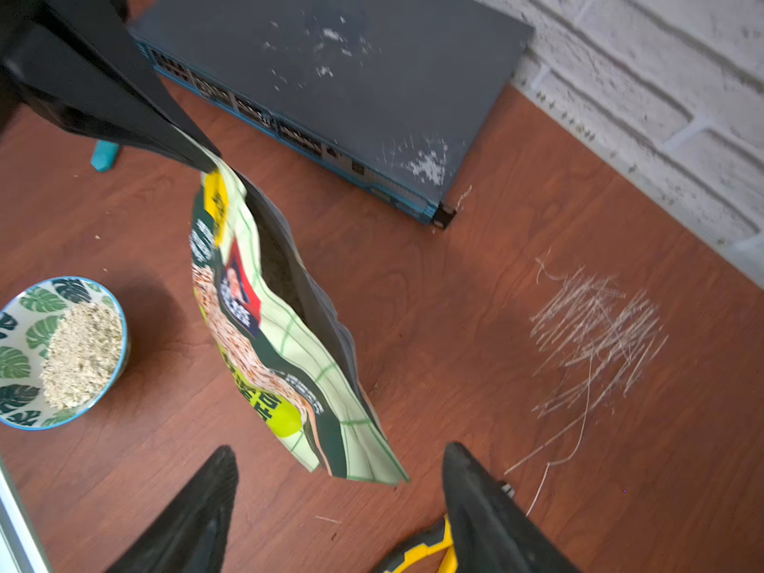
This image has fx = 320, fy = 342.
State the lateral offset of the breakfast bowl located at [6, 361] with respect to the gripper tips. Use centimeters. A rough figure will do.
My estimate is 30cm to the left.
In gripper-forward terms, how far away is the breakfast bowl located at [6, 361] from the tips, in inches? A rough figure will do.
Roughly 6in ahead of the tips.
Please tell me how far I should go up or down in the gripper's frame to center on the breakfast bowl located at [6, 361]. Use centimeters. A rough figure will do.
It's 10cm down in the gripper's frame.
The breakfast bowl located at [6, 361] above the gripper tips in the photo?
Yes.
